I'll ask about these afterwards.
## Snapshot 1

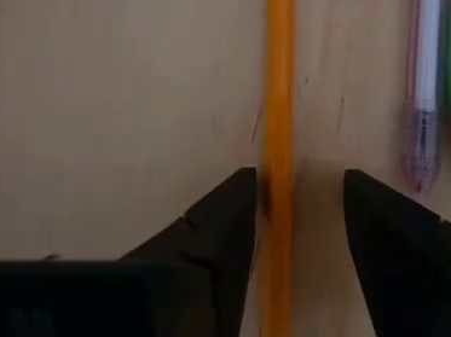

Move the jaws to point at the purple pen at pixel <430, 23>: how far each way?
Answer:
Right by 3.7 centimetres, up by 4.4 centimetres
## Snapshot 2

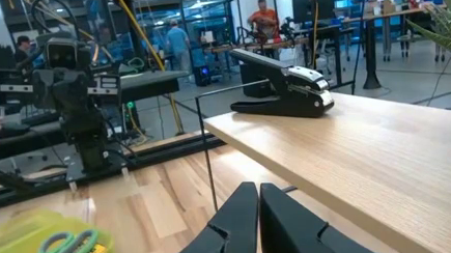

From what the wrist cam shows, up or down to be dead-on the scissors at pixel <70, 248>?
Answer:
Down
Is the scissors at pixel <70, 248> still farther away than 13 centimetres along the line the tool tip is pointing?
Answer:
Yep
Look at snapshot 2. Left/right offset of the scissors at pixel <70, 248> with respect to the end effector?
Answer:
Left by 20.1 centimetres
